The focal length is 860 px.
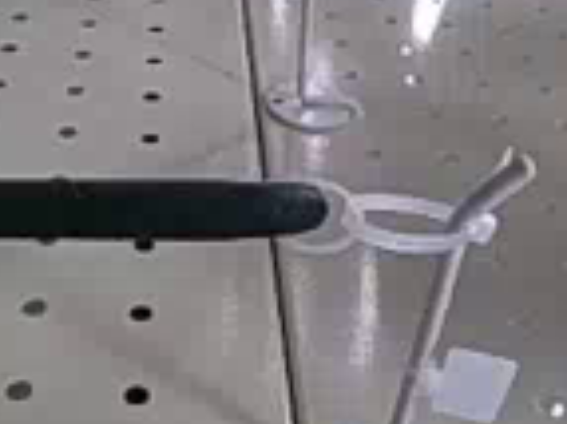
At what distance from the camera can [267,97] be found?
33.7 cm

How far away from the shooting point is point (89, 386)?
21.5 centimetres

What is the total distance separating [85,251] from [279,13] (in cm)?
19.1

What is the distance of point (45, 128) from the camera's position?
0.299m

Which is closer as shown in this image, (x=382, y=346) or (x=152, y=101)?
(x=382, y=346)

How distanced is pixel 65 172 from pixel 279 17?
15.7 cm

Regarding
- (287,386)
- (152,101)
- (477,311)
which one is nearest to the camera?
(287,386)

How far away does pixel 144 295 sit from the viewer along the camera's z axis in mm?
243

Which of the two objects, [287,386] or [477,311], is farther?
[477,311]

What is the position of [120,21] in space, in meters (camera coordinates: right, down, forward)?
(-0.071, -0.084, 0.373)

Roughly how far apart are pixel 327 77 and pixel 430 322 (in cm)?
21.1

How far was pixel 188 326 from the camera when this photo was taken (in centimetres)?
23.7

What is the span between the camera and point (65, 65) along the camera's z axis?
0.336 meters

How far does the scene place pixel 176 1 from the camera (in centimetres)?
39.6

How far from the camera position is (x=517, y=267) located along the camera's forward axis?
0.278 meters

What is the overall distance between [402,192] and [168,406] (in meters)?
0.125

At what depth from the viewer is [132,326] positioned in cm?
23.3

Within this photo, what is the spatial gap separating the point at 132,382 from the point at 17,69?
162 mm

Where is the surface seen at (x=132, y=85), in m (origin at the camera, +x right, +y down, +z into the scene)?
(-0.059, -0.050, 0.332)

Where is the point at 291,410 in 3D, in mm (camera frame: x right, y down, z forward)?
(2, 51, 221)

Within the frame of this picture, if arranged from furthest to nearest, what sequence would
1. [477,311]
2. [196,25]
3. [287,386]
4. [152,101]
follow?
[196,25]
[152,101]
[477,311]
[287,386]

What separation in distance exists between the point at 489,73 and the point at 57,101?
0.623ft
